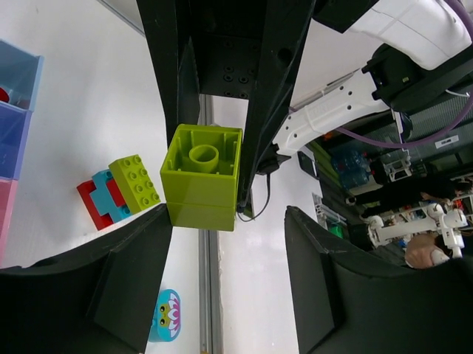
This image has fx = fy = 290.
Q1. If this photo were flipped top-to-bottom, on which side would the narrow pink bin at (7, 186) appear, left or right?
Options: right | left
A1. left

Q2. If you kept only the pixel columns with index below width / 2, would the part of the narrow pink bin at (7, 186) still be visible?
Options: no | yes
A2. yes

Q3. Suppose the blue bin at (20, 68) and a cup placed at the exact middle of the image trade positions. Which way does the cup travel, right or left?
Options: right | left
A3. left

